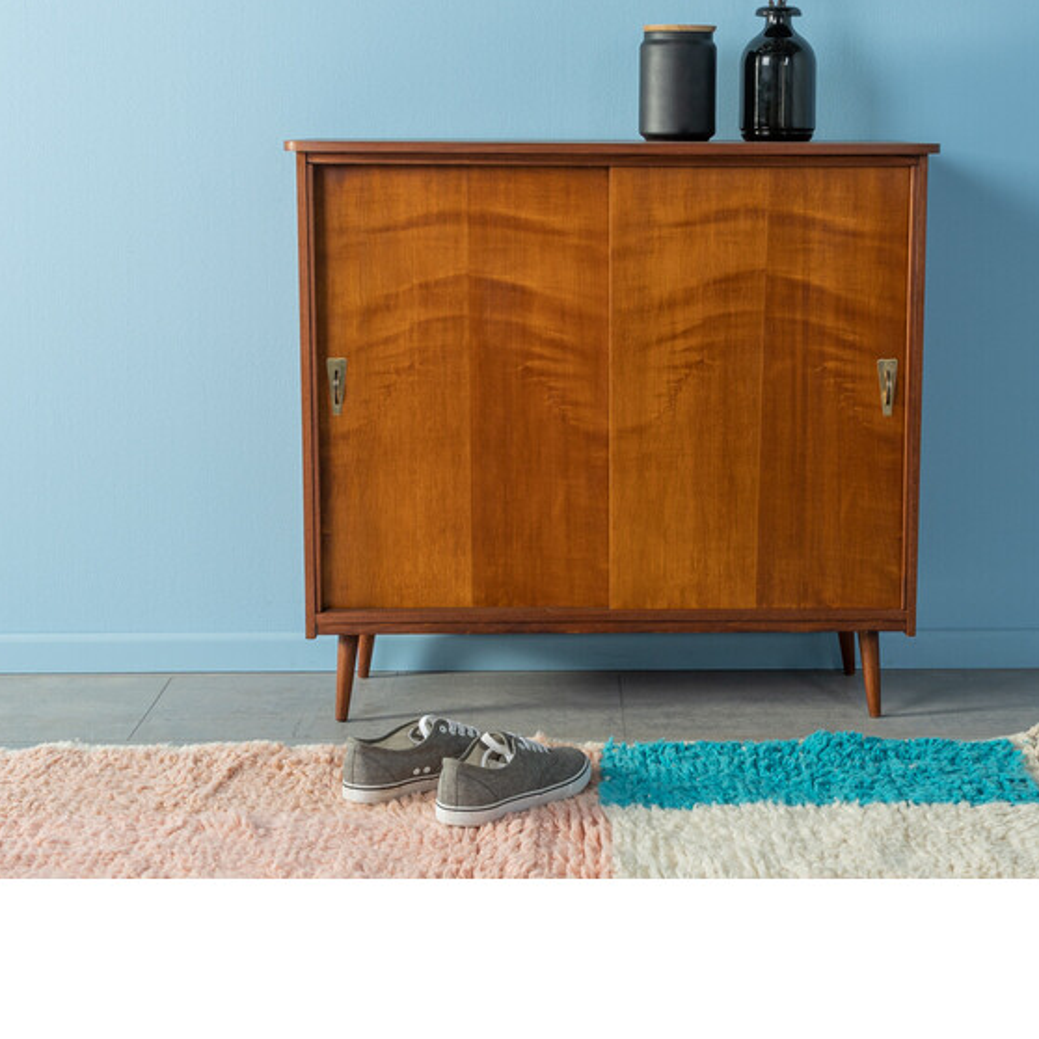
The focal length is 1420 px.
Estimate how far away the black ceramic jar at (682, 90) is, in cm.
241.2
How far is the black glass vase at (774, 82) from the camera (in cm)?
244.3
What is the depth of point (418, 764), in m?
2.146
